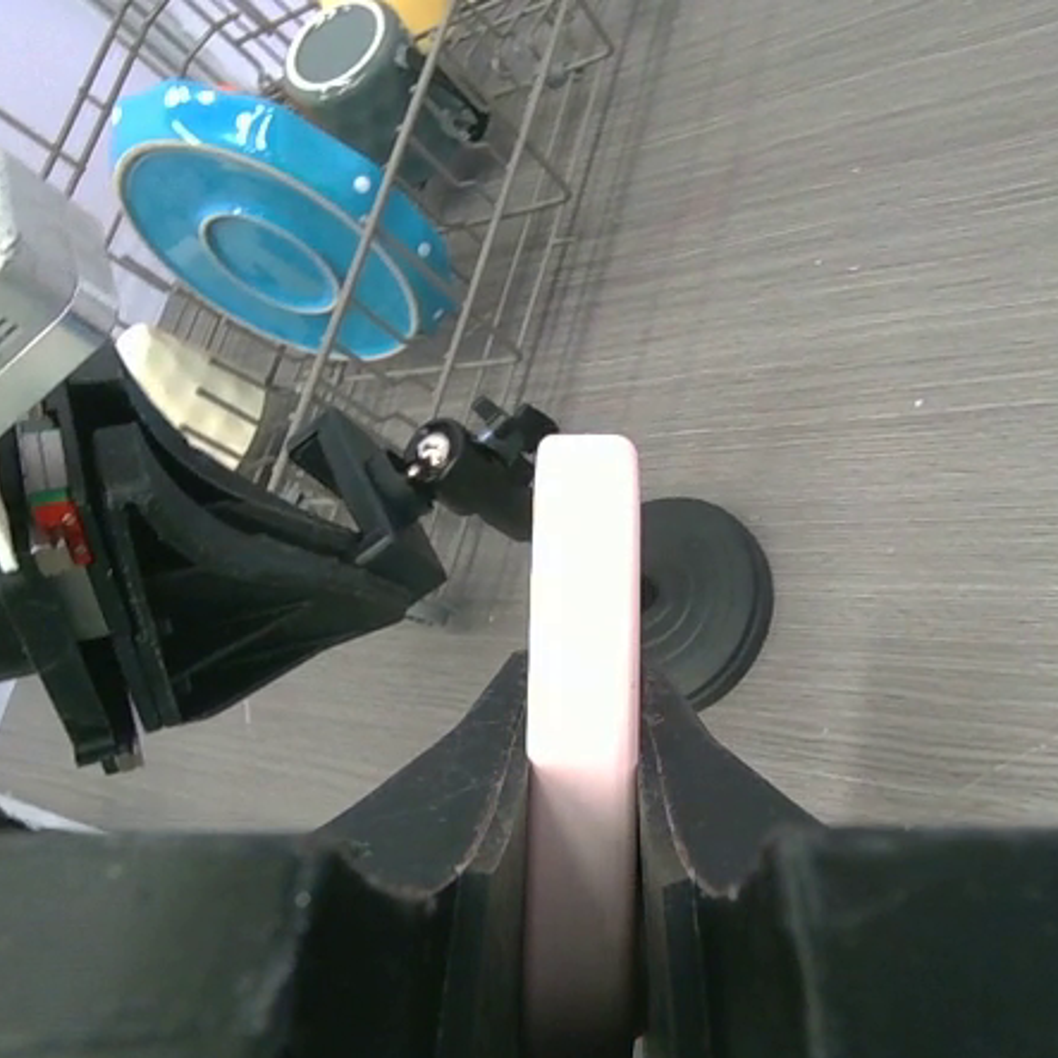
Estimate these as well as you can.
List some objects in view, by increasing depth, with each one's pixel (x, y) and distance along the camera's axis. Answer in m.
black round base: [708, 583]; 0.439 m
blue bowl: [254, 208]; 0.467 m
gray cup: [352, 68]; 0.564 m

